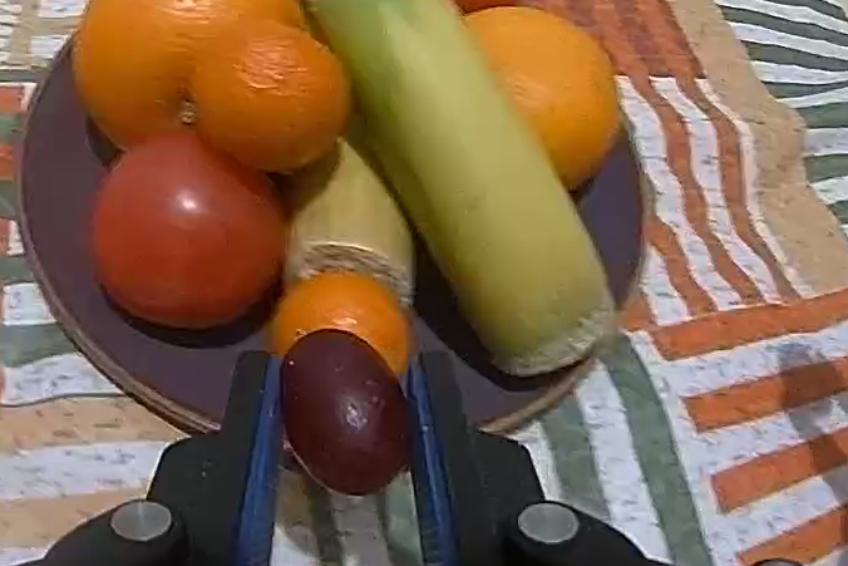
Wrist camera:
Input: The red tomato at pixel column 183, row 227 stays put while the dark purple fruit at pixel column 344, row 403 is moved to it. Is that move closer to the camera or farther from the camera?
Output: farther
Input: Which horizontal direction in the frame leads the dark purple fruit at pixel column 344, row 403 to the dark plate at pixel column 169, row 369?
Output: left
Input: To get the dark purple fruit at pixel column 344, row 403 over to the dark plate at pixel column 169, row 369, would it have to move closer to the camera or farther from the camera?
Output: farther
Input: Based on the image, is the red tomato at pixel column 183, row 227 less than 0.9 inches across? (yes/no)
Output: No.
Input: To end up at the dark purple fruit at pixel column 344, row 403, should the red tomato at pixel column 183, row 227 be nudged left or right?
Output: right
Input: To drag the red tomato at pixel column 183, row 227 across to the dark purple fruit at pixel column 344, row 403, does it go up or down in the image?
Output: down
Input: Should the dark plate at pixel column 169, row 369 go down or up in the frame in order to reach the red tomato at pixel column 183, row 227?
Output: up
